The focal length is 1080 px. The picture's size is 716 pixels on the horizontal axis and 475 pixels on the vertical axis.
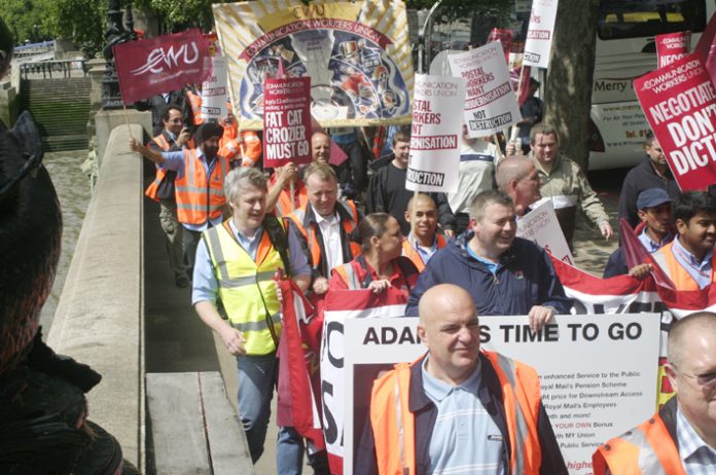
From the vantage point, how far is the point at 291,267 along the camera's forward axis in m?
6.20

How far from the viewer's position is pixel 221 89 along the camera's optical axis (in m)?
13.3

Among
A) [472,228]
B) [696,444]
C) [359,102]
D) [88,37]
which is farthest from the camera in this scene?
[88,37]

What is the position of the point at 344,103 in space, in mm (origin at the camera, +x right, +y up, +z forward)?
(-133, 1285, 10328)

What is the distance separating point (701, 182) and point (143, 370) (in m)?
4.19

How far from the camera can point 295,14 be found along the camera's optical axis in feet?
33.9

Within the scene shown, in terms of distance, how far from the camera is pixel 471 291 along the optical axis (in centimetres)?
528

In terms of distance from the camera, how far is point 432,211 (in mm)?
6766

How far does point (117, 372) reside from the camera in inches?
154

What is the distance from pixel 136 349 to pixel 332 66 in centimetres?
639

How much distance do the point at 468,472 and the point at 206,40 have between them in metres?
9.45

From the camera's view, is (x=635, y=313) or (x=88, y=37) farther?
(x=88, y=37)

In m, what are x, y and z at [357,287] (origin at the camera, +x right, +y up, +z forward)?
(0.00, -0.27, 5.89)

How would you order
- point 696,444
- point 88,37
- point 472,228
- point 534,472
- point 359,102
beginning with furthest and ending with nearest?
point 88,37
point 359,102
point 472,228
point 534,472
point 696,444

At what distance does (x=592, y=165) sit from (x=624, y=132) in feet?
2.29

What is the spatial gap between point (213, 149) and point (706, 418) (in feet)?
24.7

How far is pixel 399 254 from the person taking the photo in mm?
6012

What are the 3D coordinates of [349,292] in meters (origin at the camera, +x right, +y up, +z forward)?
(-0.05, -0.29, 5.70)

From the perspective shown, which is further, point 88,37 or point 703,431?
point 88,37

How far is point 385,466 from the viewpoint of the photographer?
3.87 metres

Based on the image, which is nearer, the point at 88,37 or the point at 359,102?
the point at 359,102

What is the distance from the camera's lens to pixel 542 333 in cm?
508

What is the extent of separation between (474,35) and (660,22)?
4117mm
